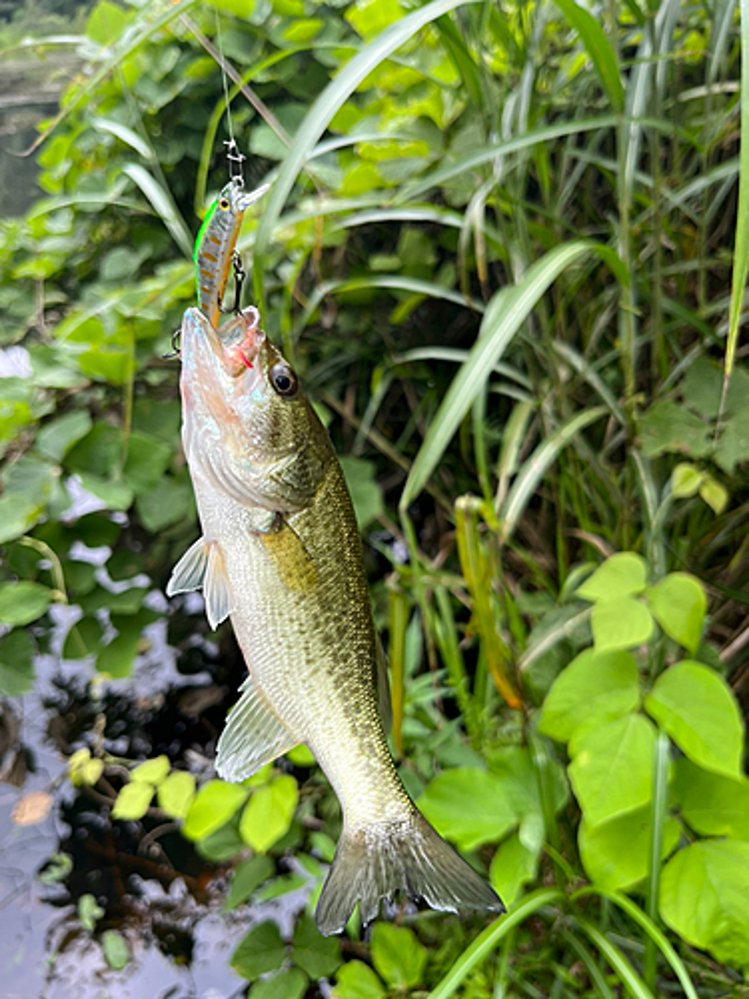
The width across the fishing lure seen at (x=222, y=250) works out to 15 millimetres.
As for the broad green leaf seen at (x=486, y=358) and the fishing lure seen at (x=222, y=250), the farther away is the broad green leaf.
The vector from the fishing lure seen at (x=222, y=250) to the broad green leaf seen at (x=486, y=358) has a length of 228 millimetres.
